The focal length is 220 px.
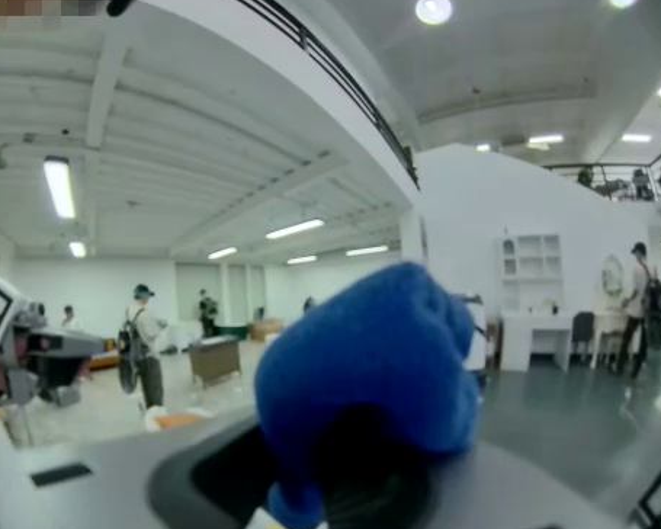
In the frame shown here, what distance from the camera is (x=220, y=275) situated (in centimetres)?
619.5

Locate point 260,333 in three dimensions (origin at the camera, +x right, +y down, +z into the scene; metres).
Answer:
(-2.039, 2.023, 5.934)

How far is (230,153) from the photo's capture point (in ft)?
6.09

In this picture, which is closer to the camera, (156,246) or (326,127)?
(326,127)

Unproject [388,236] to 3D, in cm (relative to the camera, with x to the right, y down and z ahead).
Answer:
(148.5, -73.4, 559.9)

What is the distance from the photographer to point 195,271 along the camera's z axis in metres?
5.50

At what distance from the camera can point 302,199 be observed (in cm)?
320.8

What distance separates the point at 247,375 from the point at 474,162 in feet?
18.01

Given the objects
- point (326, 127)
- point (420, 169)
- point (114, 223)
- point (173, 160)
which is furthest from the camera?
point (420, 169)

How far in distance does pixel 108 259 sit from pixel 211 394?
4115 millimetres

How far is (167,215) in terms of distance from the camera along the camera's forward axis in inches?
110.09

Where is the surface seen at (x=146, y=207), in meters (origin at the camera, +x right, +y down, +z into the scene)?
(-2.483, -0.885, 2.345)

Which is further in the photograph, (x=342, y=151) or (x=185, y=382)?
(x=185, y=382)

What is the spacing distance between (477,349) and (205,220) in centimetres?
432.0

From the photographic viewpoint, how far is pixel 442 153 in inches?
142.03

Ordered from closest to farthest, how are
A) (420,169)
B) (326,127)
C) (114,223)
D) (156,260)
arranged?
1. (326,127)
2. (114,223)
3. (420,169)
4. (156,260)

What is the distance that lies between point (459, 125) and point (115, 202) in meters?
8.34

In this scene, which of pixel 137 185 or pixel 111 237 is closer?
pixel 137 185

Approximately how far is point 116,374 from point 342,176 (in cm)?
542.3

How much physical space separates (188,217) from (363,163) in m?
2.78

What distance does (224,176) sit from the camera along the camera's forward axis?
2.20 metres

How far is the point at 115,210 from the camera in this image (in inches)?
83.32

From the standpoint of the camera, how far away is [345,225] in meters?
4.17
